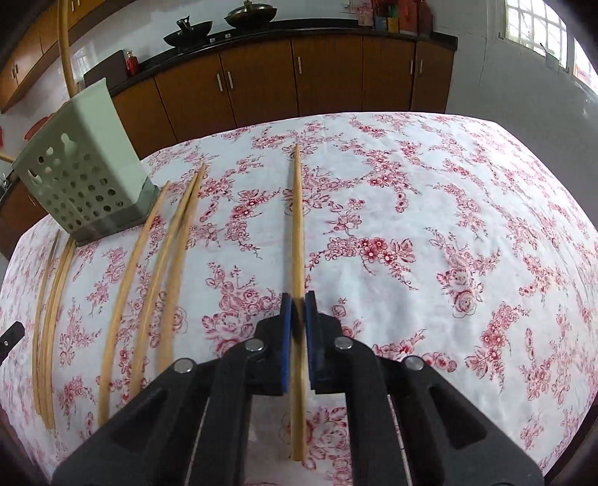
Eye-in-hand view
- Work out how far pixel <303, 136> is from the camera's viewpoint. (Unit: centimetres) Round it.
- The depth is 25 cm.
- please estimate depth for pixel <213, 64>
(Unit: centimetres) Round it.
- It's roughly 84 cm from the lens.
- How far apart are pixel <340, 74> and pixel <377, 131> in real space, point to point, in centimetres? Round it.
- Somewhere around 114 cm.
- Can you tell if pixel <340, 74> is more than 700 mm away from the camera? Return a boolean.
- True
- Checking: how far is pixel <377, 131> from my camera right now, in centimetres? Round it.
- Looks like 25 cm.
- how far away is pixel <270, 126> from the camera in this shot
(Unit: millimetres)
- Looks like 272 mm.
